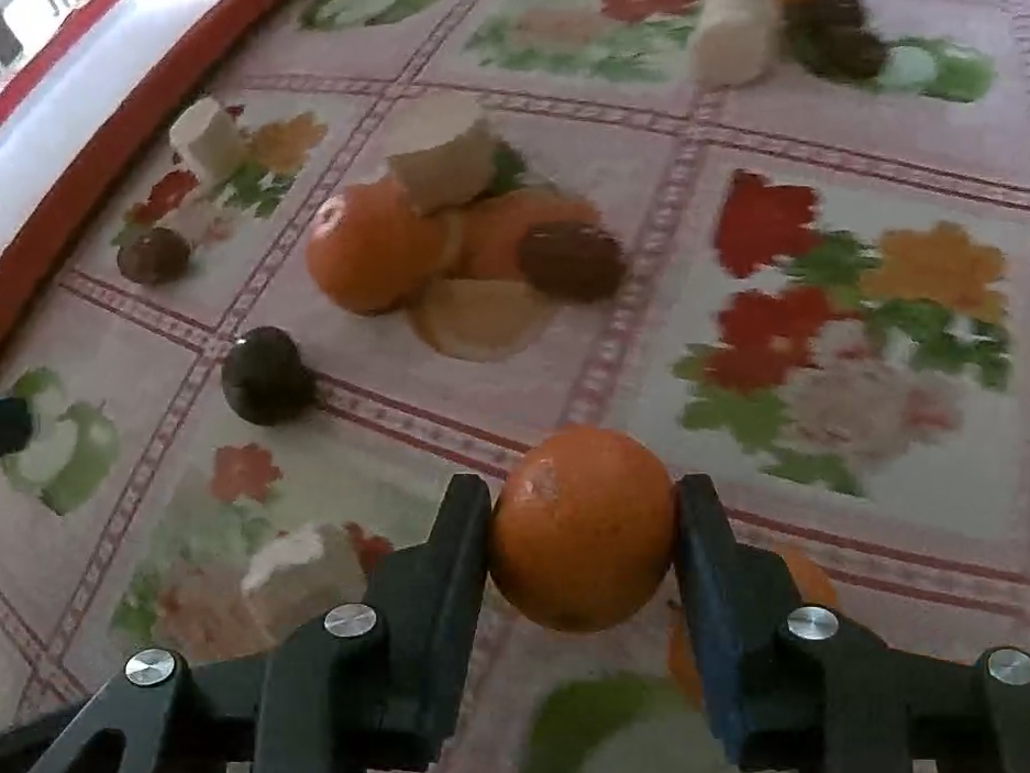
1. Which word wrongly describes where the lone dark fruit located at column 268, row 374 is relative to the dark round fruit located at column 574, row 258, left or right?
Right.
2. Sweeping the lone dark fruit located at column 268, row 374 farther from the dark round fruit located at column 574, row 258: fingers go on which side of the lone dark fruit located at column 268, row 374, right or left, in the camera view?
Right.
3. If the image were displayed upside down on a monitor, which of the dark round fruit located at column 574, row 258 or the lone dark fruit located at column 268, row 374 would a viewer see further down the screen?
The dark round fruit.
